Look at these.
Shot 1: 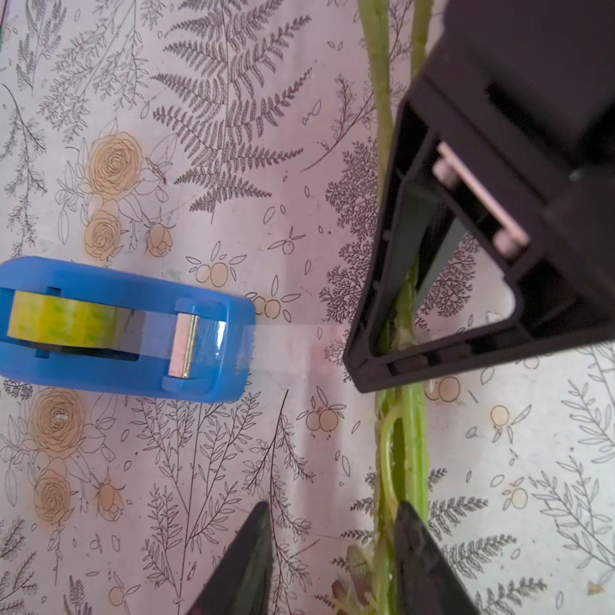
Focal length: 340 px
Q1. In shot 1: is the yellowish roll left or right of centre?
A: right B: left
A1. B

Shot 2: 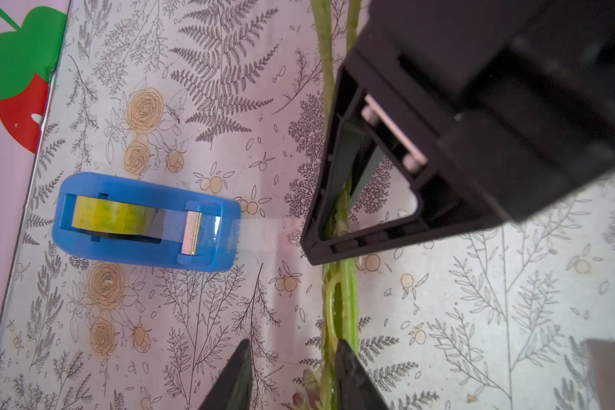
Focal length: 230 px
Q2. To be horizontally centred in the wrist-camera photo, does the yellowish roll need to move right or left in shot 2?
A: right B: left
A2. A

